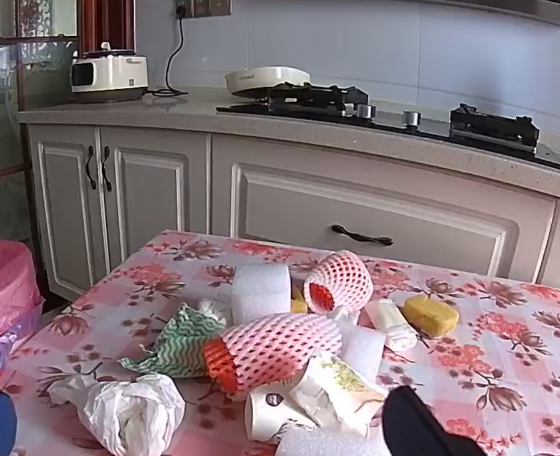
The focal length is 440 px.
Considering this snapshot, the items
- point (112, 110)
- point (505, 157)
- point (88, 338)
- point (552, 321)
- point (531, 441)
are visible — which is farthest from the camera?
point (112, 110)

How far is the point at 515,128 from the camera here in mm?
860

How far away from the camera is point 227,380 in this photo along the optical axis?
0.366 metres

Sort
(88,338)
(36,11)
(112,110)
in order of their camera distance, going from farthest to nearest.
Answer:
(36,11), (112,110), (88,338)

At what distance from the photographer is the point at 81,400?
0.329 m

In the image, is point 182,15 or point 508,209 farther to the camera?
point 182,15

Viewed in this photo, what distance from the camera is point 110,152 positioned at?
1137 mm

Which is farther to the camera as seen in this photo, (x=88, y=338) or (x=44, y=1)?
(x=44, y=1)

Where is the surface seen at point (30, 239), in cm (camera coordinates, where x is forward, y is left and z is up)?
(157.9, 99.9, -3.0)

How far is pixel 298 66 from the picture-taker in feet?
4.666

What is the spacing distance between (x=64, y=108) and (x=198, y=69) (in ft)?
1.796

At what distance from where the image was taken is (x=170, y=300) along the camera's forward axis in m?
0.568

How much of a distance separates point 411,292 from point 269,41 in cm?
110.4

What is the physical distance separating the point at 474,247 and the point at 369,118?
0.339m

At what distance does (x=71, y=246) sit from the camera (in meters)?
1.350

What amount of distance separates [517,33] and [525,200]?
69.7 centimetres

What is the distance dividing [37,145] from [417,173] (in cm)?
116.9

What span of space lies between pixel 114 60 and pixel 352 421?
4.551 feet

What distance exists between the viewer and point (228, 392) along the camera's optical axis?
38.1cm

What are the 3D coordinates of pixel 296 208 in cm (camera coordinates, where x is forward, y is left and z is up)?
(93.1, -3.6, 4.2)

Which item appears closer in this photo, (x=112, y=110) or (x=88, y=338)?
(x=88, y=338)

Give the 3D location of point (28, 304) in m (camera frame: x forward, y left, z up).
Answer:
(0.462, 0.299, -0.089)

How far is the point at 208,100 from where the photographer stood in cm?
139.5
